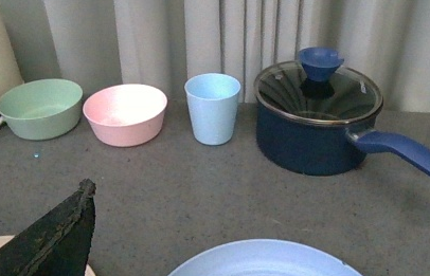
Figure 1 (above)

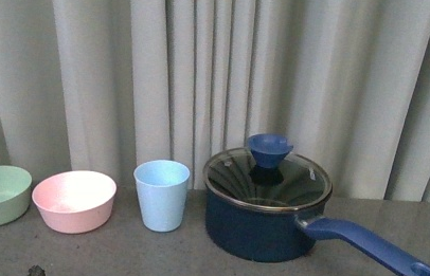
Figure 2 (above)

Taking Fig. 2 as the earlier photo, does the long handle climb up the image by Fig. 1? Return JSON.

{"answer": "yes"}

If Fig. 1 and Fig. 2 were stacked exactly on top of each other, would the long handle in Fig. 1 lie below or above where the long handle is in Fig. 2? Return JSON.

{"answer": "above"}

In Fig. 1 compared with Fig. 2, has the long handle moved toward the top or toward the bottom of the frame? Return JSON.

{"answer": "toward the top"}

